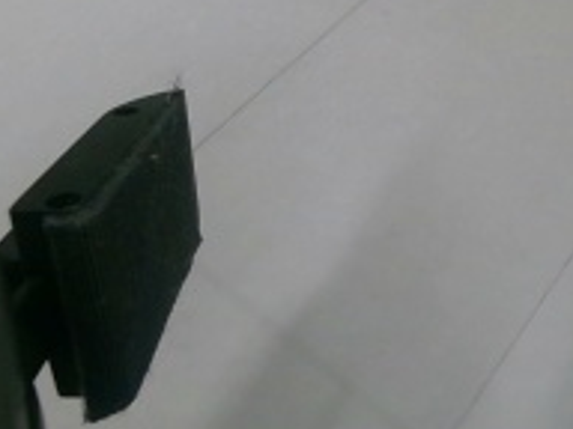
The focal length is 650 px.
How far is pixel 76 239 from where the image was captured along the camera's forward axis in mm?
76

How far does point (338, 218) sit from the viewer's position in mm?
160

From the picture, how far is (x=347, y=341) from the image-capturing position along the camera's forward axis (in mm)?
145

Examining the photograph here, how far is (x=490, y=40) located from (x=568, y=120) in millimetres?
34

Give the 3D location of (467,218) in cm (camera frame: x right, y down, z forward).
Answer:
(4.5, 0.1, 15.6)

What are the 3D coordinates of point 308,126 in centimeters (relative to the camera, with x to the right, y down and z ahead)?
(0.6, -2.4, 17.4)

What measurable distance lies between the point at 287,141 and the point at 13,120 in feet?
0.241

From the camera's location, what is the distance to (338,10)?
19.2 centimetres

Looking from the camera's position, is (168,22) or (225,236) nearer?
(225,236)

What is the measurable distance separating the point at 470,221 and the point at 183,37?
0.099 metres

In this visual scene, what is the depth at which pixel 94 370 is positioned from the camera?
0.083 meters

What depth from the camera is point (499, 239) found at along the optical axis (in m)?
0.153

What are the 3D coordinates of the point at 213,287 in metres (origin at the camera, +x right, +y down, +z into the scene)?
(-0.016, 0.017, 0.153)

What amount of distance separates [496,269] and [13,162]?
124 mm

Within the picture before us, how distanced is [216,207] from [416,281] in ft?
0.172

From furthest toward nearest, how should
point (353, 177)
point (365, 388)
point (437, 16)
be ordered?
point (437, 16), point (353, 177), point (365, 388)

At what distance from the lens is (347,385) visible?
14.1 cm

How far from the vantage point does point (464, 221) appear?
0.156 m

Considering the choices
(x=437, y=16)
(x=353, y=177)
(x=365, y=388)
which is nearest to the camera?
(x=365, y=388)

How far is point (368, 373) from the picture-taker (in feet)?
0.464

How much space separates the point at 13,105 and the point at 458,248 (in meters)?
0.124

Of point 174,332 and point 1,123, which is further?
point 1,123

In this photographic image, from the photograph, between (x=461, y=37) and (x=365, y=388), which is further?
(x=461, y=37)
